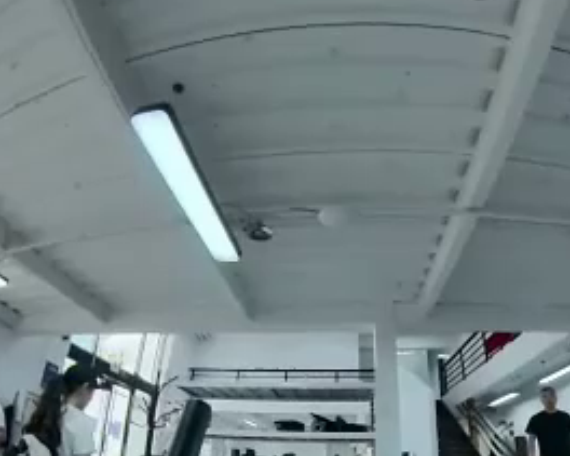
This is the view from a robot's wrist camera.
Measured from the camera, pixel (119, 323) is 3.22 m away.
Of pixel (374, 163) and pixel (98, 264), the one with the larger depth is pixel (98, 264).
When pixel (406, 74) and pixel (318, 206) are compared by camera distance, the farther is pixel (318, 206).
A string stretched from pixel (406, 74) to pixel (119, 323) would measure 3.35 m.
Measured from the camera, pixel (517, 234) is 1.99 m away.
